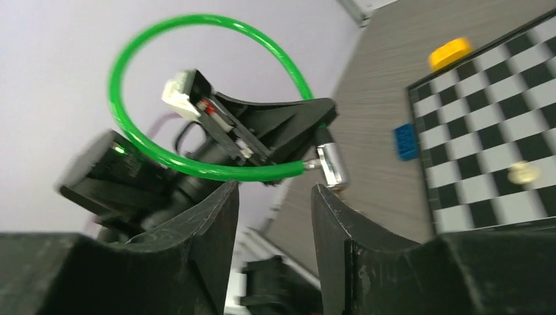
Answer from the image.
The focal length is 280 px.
The spot at (29, 94) sits 0.509m from the camera.
The spot at (310, 177) sits 0.685m from the camera.
Relative to the camera, the spot at (259, 220) sits at a depth of 0.793m.
Measured in 3D, the distance from the spot at (259, 220) to the spot at (310, 177) is 0.212m.
Judging by eye, the spot at (392, 72) is 0.633m from the camera.
